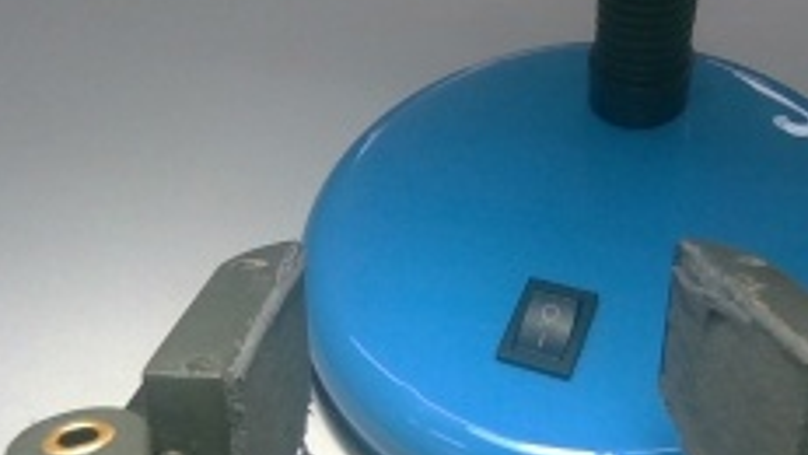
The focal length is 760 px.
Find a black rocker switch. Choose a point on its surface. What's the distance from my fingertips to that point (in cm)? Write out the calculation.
Where the fingertips would meet: at (492, 351), depth ~ 11.2 cm
Black rocker switch: at (547, 323), depth ~ 15.3 cm
Ahead = object depth - fingertip depth = 15.3 - 11.2 = 4.1 cm
Right of the fingertips ~ 1.4 cm
Down from the fingertips ~ -0.3 cm
Distance = sqrt(ahead**2 + right**2 + down**2) = sqrt(4.1**2 + 1.4**2 + (-0.3)**2) = 4.3 cm
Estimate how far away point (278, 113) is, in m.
0.24
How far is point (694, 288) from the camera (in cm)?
9.9
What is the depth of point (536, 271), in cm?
16.3
